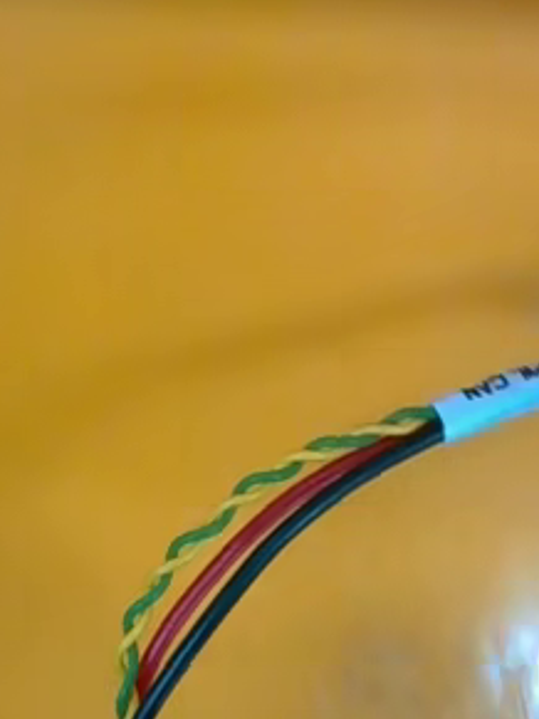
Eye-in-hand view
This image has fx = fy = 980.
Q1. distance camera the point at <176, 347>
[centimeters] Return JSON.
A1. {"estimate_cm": 13.4}

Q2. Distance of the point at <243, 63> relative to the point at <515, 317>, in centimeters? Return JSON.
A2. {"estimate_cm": 5.0}

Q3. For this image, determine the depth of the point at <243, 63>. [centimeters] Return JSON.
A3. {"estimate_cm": 12.1}

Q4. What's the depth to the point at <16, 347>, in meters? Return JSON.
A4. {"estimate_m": 0.133}

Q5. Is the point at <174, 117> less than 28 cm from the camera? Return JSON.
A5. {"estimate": true}

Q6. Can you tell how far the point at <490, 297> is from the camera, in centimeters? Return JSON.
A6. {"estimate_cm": 13.5}

